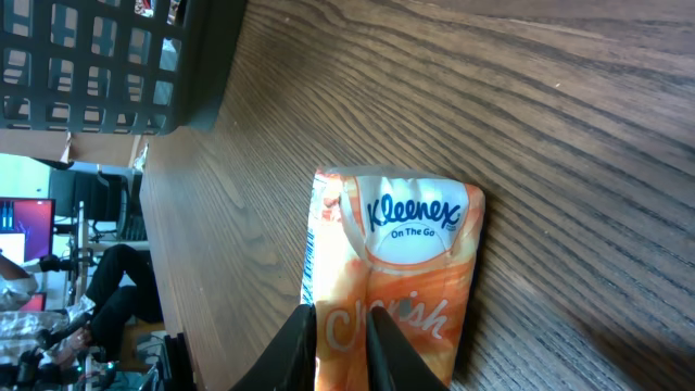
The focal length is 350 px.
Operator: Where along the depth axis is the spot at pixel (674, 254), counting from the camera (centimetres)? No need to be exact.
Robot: 8 centimetres
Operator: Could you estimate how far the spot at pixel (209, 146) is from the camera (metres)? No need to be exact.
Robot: 0.36 metres
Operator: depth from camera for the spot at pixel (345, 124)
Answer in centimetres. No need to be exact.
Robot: 18 centimetres
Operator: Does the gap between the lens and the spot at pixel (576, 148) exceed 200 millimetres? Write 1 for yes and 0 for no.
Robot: 0
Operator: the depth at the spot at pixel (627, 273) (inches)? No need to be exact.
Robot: 3 inches
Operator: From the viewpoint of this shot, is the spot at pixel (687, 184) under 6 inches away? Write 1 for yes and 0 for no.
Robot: 1
